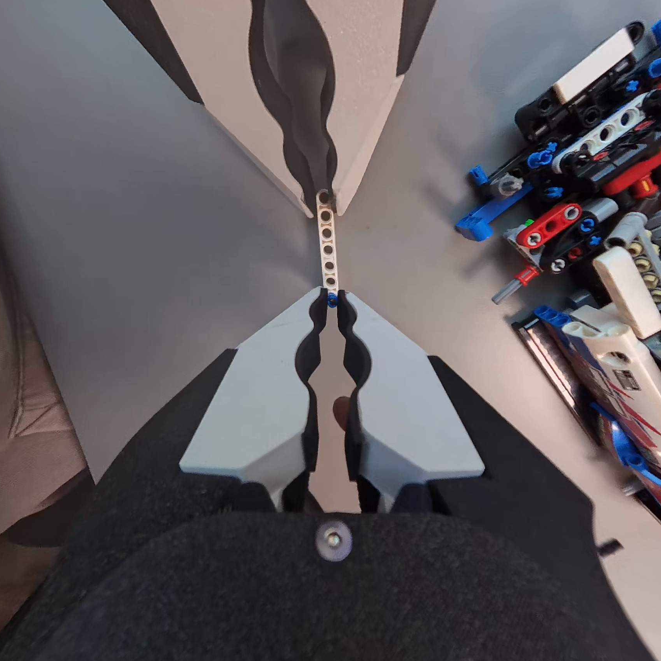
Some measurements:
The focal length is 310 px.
Question: Point column 370, row 489 and the beam at column 327, row 247: which of them is farther from the lens?
Answer: point column 370, row 489

Question: Point column 136, row 439 and the model at column 608, row 210: which of them is farther from the lens?
Answer: the model at column 608, row 210

Question: Point column 353, row 253 and point column 468, row 229: which of them is farther from the lens?
Answer: point column 353, row 253

Question: Point column 362, row 389 and point column 481, row 616: which of them is farther from the lens?
Answer: point column 362, row 389

Question: What's the distance between the model at column 608, row 210 and point column 481, row 616 in centimetres?
Answer: about 14.7 cm

